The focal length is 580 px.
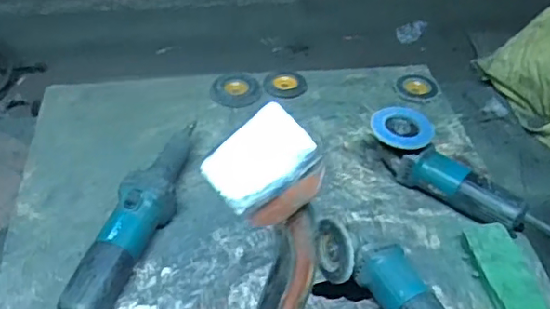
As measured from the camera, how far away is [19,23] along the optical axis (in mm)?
2028

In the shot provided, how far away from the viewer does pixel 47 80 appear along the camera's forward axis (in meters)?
1.987

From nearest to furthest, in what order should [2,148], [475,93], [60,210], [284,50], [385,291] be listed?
[385,291]
[60,210]
[2,148]
[475,93]
[284,50]

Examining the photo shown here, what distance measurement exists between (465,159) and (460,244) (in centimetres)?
18.9

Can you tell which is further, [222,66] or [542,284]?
[222,66]

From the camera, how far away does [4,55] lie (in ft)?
6.533

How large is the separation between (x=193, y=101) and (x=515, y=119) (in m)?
0.929

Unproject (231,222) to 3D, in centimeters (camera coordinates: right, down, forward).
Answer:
(-6.5, 10.2, 86.2)

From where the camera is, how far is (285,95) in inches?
43.10

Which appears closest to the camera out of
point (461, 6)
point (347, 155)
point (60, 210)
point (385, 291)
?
point (385, 291)

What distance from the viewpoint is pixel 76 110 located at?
103.6 centimetres

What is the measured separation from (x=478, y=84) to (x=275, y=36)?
76.4 centimetres

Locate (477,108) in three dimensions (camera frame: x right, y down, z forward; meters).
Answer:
(0.560, -0.127, 1.594)

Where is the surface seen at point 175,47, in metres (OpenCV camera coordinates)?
(-0.369, -0.396, 2.124)

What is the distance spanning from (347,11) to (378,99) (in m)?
1.358

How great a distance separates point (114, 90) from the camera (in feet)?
3.529

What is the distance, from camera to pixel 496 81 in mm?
1615

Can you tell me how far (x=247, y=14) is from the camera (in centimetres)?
226.1

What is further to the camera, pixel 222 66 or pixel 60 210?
pixel 222 66

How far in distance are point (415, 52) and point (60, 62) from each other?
4.259ft

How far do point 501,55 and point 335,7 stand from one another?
0.926 meters

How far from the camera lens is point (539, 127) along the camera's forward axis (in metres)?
1.498
